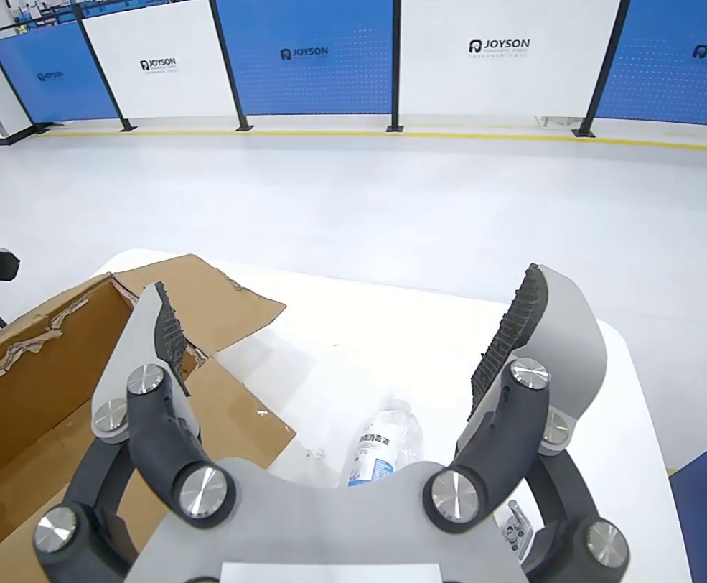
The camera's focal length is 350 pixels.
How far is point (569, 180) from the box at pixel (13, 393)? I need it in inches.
103.3 in.

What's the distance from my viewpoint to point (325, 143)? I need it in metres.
2.737 m.

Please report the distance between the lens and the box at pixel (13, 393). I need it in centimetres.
42.6 cm.

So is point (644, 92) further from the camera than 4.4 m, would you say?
Nope.

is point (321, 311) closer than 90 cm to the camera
Yep.

